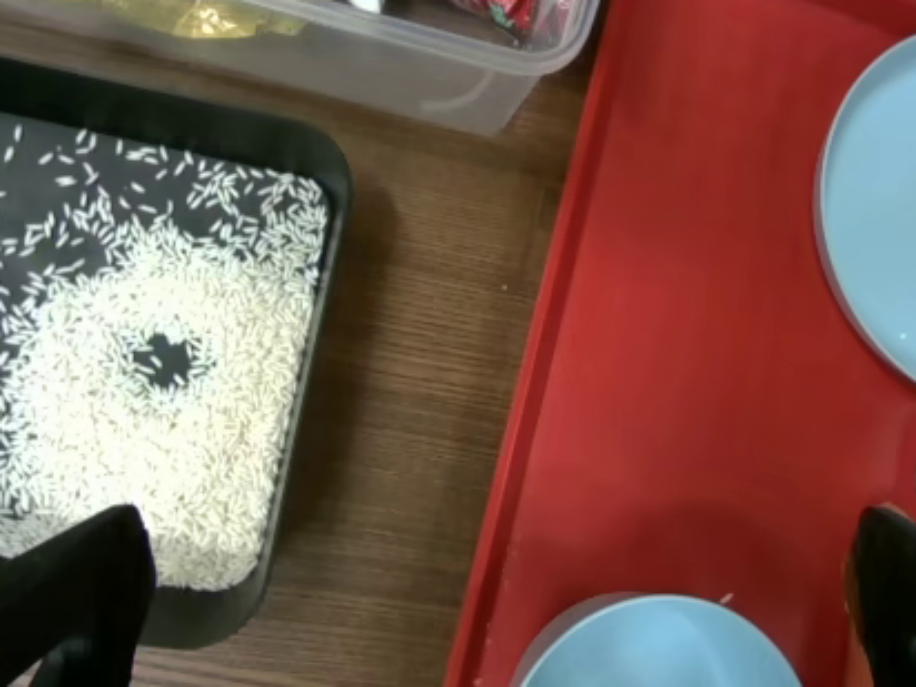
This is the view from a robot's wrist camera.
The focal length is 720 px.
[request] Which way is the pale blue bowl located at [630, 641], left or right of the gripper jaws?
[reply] right
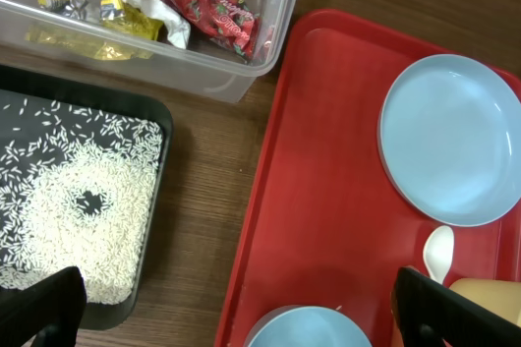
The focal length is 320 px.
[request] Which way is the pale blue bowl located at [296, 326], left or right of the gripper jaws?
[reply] right
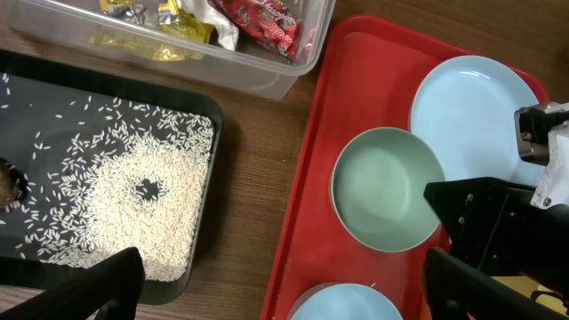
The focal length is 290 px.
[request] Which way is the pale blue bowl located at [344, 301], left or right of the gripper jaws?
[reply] right
